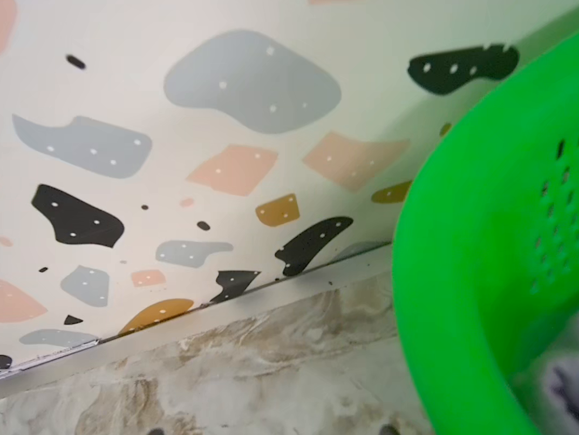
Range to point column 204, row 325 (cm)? Around 20.8 cm.
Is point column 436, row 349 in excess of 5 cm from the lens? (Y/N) Y.
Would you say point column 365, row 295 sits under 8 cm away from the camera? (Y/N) N.
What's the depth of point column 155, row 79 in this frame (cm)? 11.9 cm, roughly.
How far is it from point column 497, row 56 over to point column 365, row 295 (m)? 0.109 m or so.
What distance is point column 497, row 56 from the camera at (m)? Its depth is about 0.139 m.
